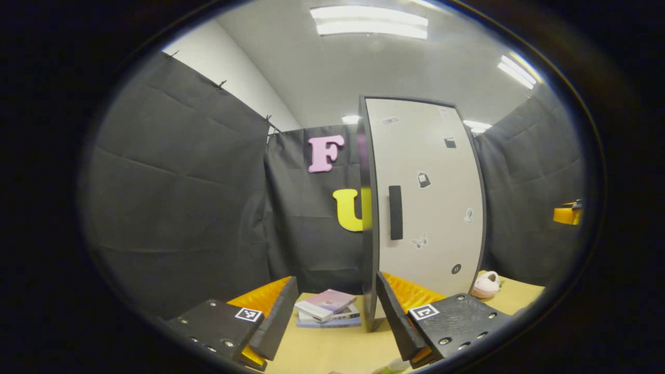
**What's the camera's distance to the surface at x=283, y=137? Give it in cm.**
140.5 cm.

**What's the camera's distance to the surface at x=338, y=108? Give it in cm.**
285.0 cm.

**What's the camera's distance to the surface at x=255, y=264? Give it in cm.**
90.3 cm.

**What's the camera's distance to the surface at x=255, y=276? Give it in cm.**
85.8 cm.

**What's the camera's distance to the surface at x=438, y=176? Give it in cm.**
44.2 cm.

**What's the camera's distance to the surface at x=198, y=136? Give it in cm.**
63.3 cm.

